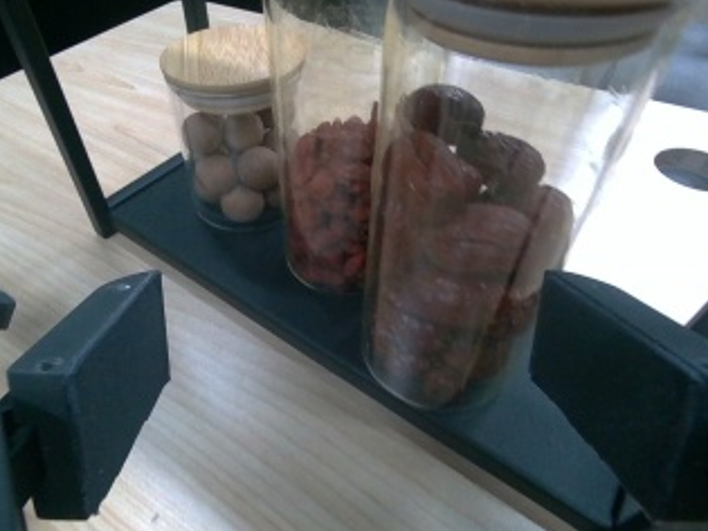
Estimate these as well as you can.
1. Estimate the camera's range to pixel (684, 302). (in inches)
10.8 in.
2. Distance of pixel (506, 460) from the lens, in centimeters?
20.2 cm.
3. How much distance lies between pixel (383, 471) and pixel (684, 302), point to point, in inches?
7.4 in.
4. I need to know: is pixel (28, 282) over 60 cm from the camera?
No.
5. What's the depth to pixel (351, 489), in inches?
7.9 in.
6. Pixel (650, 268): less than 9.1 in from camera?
No.
